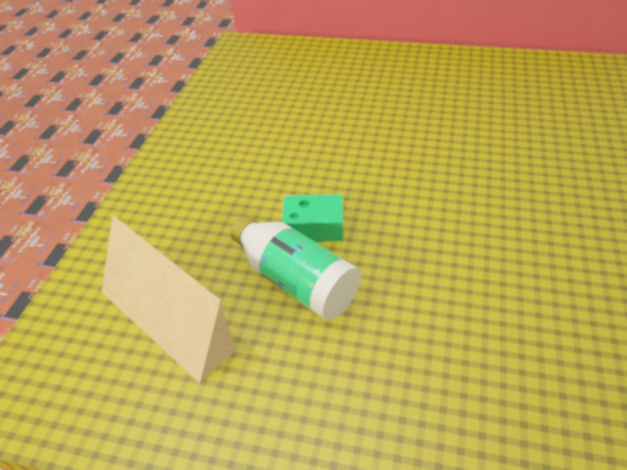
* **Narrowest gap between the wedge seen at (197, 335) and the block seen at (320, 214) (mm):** 124 mm
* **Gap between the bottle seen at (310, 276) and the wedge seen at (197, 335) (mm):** 67 mm
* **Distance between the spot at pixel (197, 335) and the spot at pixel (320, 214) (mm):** 183 mm
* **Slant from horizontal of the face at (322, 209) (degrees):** 0°
